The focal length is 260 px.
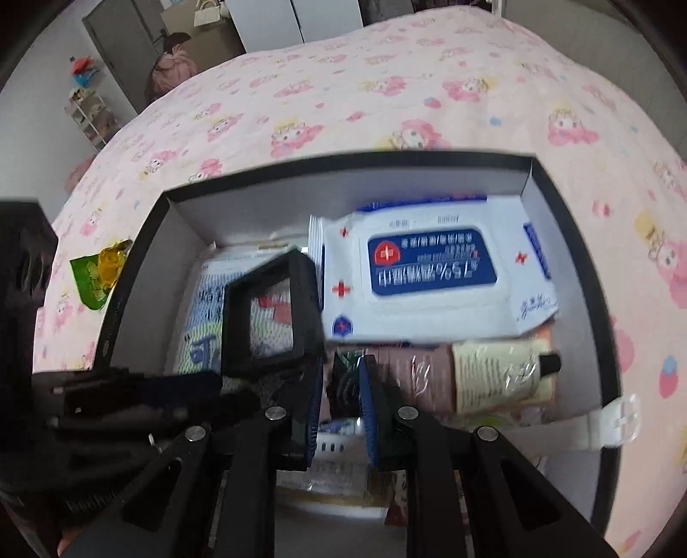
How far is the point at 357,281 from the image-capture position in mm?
154

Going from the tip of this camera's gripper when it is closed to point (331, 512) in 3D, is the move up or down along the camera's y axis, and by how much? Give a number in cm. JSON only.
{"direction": "down", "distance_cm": 12.0}

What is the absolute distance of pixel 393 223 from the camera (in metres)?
0.167

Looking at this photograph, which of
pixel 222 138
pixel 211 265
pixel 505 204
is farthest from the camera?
pixel 222 138

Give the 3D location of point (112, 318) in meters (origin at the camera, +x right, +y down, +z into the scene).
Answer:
(-0.159, 0.017, 0.134)

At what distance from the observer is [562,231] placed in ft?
0.368

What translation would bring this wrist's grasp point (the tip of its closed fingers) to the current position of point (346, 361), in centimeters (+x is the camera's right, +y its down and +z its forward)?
(0.2, -0.1, 0.9)

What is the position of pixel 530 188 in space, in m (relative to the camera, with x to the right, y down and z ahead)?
(0.134, -0.075, 0.141)

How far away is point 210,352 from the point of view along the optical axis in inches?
7.05

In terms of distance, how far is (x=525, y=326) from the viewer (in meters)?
0.121

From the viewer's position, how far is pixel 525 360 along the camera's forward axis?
0.110m

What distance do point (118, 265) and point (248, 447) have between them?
15.82 inches

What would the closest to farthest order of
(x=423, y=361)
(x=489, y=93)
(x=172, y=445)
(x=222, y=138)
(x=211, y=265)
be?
(x=172, y=445) → (x=423, y=361) → (x=211, y=265) → (x=489, y=93) → (x=222, y=138)

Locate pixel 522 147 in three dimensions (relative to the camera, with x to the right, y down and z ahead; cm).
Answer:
(21.6, -17.4, 22.3)

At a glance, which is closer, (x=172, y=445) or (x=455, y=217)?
(x=172, y=445)

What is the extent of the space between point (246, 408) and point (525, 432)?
155 millimetres

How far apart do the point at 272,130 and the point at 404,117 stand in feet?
0.662

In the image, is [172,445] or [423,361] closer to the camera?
[172,445]

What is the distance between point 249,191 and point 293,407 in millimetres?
157

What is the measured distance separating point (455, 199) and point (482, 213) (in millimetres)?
23

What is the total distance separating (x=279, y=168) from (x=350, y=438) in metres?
0.172

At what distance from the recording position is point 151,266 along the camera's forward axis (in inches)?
6.82

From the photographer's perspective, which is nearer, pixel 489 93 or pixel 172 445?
pixel 172 445

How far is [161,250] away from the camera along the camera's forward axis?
0.602 ft

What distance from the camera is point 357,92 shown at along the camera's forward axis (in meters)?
0.364

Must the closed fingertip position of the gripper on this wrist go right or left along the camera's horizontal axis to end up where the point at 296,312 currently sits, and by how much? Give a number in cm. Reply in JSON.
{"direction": "left", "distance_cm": 2.5}

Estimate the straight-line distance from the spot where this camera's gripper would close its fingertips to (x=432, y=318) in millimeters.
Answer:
54
